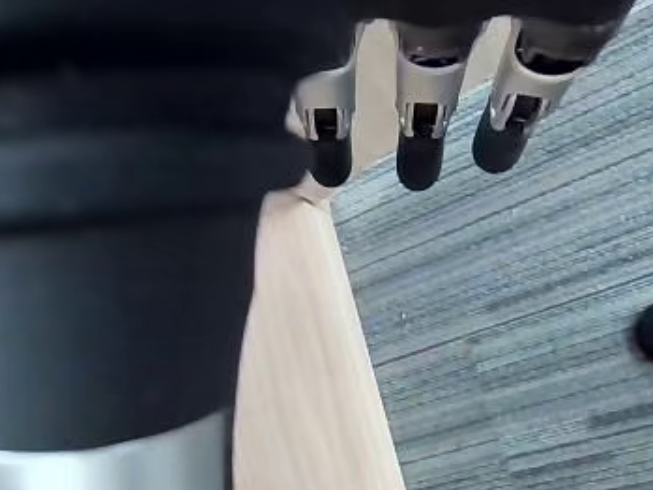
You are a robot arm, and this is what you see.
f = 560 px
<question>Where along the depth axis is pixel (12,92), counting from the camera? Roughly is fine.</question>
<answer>45 millimeters</answer>
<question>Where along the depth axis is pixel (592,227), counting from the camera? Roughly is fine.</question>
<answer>575 millimeters</answer>
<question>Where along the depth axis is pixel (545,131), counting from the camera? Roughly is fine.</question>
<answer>614 millimeters</answer>
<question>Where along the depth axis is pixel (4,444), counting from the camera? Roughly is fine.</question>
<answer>48 millimeters</answer>
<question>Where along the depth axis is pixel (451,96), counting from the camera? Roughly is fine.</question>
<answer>147 millimeters</answer>
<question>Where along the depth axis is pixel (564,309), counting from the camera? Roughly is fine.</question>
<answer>573 millimeters</answer>
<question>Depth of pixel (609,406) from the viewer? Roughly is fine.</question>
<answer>536 millimeters</answer>
